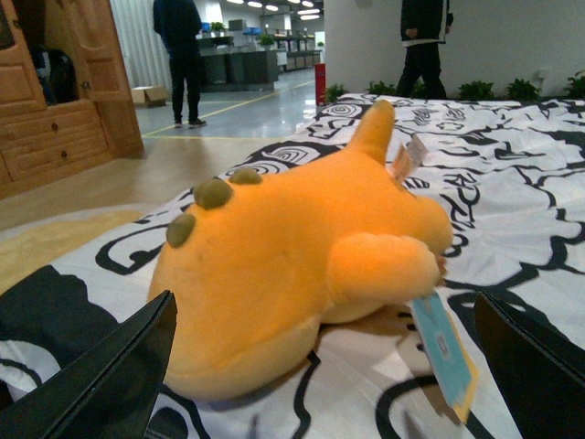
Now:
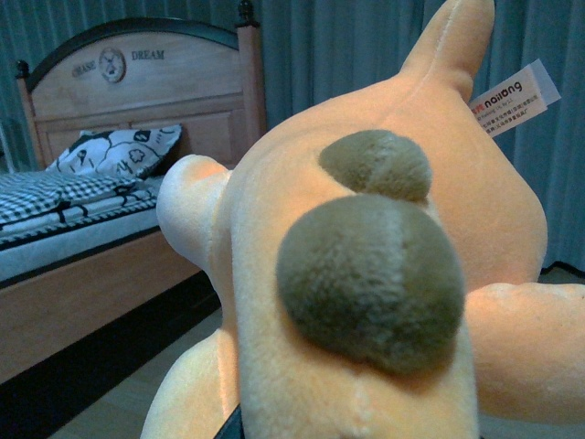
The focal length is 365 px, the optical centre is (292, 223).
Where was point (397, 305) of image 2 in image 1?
moved
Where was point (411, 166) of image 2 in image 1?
moved
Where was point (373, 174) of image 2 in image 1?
moved
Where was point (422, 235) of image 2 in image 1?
moved
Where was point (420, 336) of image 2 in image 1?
on the gripper
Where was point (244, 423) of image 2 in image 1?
on the gripper
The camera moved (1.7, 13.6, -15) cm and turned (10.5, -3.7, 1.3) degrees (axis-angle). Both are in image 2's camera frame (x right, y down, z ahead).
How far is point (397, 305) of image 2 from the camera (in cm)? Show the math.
In image 1: it moved, so can't triangulate
Depth by eye ~ 6.0 cm
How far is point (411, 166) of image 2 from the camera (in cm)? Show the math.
In image 1: it moved, so can't triangulate
Depth by eye ~ 7.1 cm
